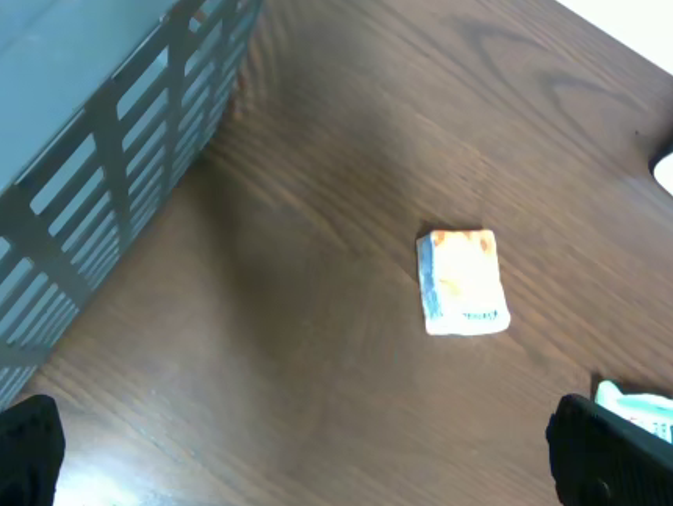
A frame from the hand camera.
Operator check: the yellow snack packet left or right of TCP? right
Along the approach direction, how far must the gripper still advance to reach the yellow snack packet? 233 mm
